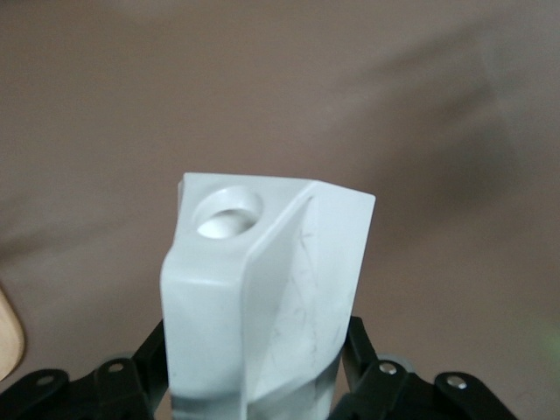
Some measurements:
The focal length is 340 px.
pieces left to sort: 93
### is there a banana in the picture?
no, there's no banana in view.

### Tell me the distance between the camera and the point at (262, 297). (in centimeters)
9.7 centimetres

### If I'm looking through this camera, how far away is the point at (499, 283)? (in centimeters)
61.0 centimetres

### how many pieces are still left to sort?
93 pieces

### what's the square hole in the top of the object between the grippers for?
the hole looks round, not square

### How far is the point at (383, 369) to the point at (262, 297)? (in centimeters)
4.9 centimetres

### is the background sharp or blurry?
pretty blurry

